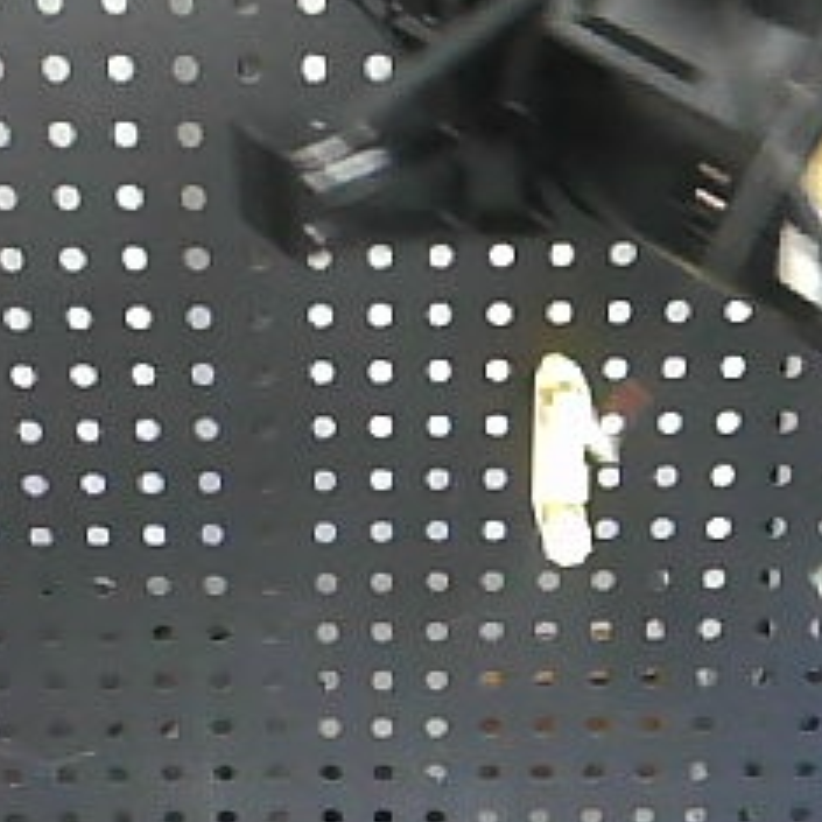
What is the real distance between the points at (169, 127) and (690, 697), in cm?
21.6
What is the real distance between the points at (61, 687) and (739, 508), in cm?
20.1
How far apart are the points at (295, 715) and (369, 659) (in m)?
0.03
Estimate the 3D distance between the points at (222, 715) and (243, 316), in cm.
12.1
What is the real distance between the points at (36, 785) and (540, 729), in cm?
15.1
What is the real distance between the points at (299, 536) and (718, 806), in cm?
15.1
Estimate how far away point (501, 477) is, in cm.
47.5
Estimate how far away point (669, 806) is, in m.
0.52
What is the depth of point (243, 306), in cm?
45.1
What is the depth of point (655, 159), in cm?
28.7
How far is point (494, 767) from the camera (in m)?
0.51
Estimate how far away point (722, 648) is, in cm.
49.7
